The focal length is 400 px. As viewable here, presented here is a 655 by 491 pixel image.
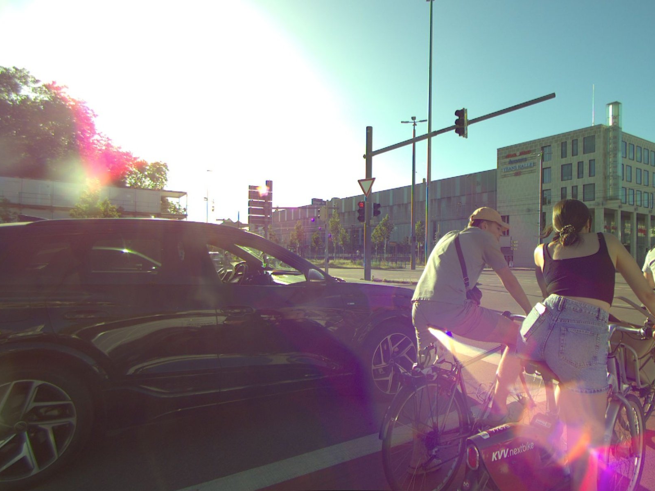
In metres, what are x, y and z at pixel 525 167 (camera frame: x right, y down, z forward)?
(34.10, -12.86, 67.63)

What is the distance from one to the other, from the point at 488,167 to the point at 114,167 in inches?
2519

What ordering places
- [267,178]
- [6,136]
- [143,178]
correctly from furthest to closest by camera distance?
[143,178], [6,136], [267,178]

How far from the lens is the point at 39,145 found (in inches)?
1841

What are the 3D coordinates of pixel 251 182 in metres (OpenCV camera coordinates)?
(-6.12, -4.89, 33.13)

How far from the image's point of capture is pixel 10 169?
155 feet

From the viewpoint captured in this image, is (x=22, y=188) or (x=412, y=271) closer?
(x=412, y=271)

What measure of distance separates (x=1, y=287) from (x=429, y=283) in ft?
8.67

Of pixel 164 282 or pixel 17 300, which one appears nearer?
pixel 17 300

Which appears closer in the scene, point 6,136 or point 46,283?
point 46,283

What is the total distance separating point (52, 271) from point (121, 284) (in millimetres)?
454

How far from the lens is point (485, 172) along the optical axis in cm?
7473

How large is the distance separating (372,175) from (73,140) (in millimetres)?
46331

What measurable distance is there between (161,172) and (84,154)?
1214 cm

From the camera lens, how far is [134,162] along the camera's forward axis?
66922mm

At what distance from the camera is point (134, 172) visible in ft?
232

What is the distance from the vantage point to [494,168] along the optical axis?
7310 centimetres

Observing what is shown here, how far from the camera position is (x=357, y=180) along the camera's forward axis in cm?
1644

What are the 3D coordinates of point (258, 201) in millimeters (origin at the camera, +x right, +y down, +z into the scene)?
(-5582, -3434, 33227)

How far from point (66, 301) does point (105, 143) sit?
186 ft

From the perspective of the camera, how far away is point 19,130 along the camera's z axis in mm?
46978

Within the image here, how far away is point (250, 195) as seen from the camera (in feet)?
108

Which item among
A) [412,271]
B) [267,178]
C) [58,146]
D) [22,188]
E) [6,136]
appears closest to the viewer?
[412,271]
